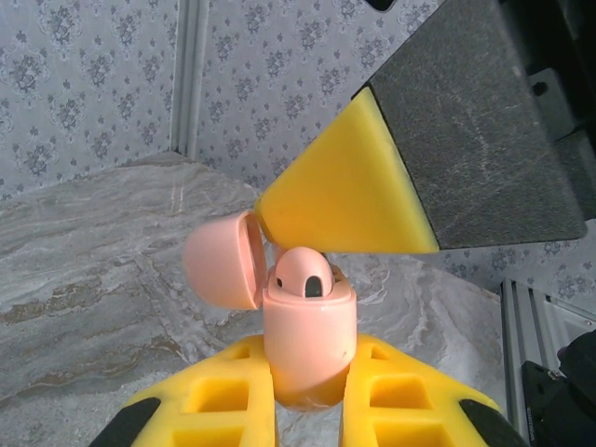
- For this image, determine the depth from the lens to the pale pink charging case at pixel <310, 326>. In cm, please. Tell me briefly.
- I'd estimate 7.0 cm.
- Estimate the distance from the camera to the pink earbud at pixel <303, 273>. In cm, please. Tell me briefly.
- That's 7.3 cm.
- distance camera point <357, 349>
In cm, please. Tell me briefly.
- Its depth is about 7.8 cm.
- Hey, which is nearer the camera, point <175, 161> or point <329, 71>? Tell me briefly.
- Point <329, 71> is closest.
